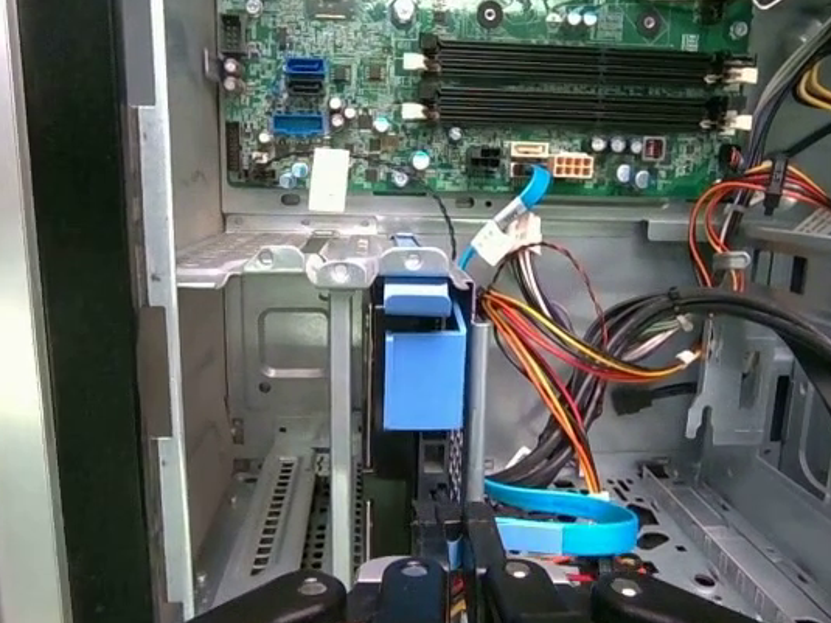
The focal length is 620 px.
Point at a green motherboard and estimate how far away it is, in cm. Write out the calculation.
Location: (441, 45)
Edges: (221, 53), (744, 53)
Span in pixels = 744 − 221 = 523 px
Actual span ≈ 24.1 cm
Depth = focal length × actual span / span in pixels = 620 × 24.1 / 523 = 28.6 cm
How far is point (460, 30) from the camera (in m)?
0.277
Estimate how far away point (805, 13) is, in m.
0.295
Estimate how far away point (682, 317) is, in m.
0.299
